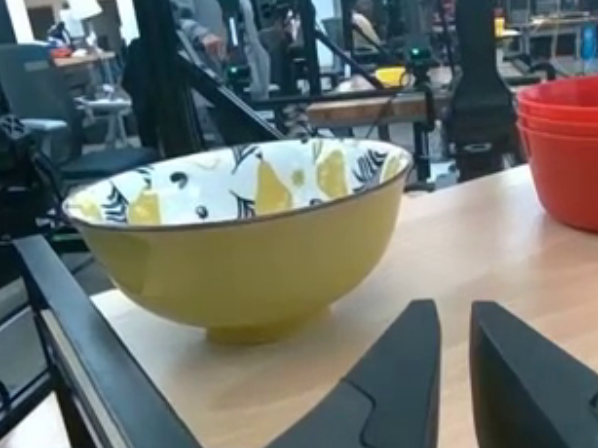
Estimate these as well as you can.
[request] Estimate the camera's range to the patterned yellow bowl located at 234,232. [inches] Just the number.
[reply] 6.7
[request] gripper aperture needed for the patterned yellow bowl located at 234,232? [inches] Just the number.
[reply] 3.5
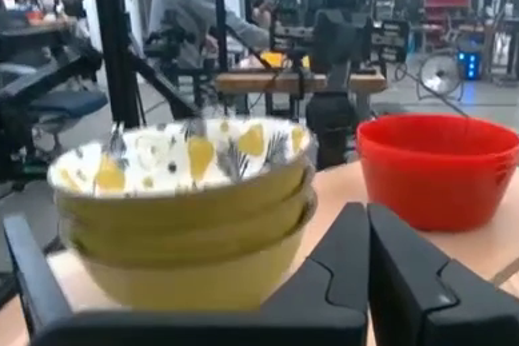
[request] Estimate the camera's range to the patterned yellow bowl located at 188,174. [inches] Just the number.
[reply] 10.1
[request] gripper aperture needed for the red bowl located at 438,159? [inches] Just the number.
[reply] 4.0
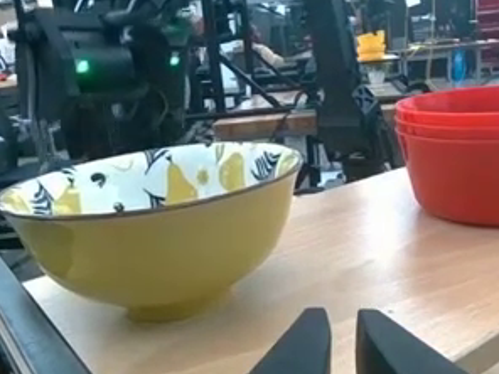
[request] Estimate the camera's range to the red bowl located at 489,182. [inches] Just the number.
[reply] 10.5
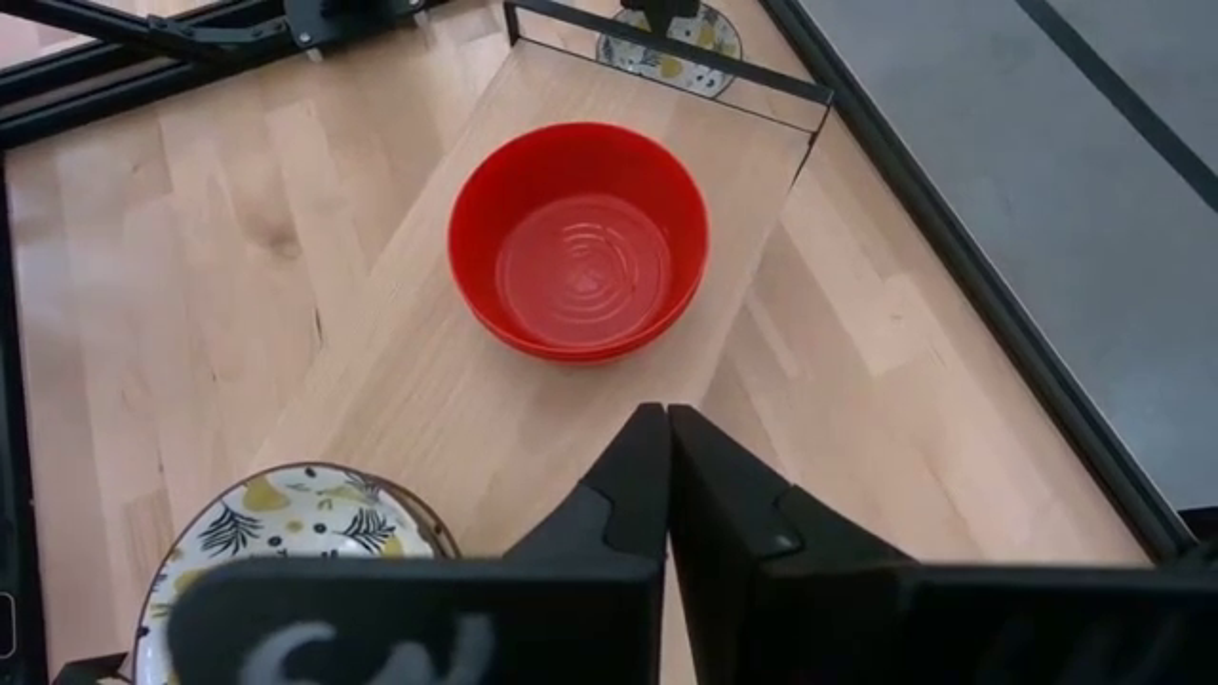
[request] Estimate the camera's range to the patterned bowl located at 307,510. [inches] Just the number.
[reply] 9.3
